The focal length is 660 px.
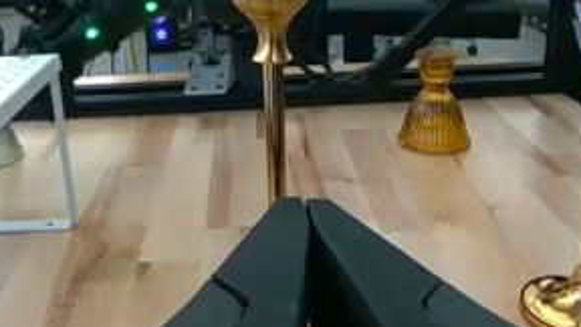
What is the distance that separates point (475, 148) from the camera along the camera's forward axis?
2.205ft

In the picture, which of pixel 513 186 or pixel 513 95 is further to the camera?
pixel 513 95

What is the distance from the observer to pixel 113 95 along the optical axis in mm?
797

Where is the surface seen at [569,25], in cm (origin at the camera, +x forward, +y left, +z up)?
(80.0, -33.6, 16.8)

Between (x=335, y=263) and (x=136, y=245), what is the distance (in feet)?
1.454

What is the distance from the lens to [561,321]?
1.300 ft

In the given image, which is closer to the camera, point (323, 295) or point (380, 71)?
point (323, 295)

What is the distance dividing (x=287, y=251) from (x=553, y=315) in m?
0.359

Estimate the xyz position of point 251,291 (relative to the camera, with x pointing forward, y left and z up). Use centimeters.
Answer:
(7.3, 0.4, -1.4)

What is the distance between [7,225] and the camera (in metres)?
0.536

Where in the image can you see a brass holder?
(271, 27)

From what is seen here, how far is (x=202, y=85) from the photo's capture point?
0.802m

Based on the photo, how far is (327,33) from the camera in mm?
1079

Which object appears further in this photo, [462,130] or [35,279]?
[462,130]

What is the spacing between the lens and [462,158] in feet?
2.121

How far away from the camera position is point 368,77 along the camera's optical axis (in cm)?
81.9

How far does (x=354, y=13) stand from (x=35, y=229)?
67.8 cm

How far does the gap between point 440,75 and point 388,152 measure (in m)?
0.094
